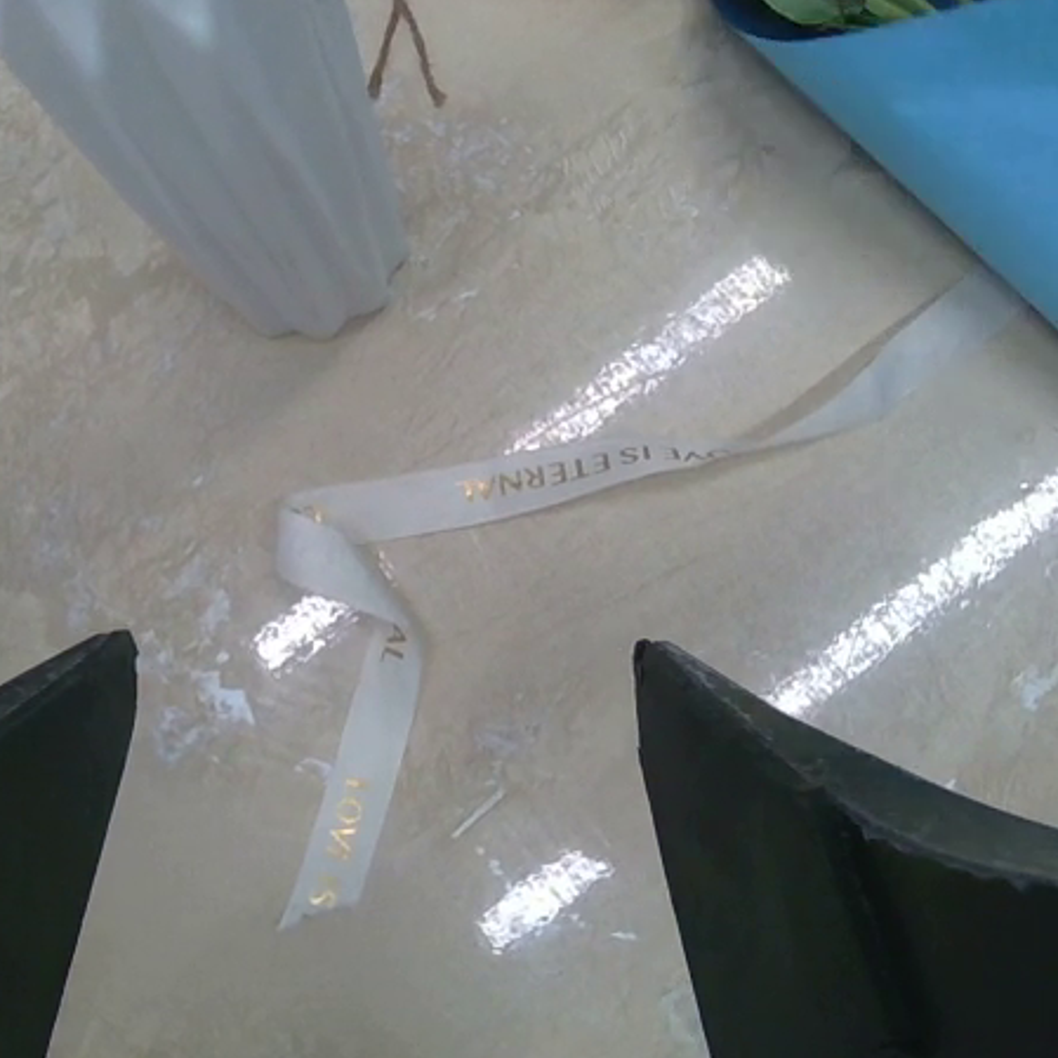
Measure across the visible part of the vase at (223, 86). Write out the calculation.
True size ≈ 7.4 cm
Edges: (92, 160), (347, 17)
Size in pixels = √((347 - 92)² + (160 - 17)²) = 292 px
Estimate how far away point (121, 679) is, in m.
0.141
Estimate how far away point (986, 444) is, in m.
0.350
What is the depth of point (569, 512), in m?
0.360
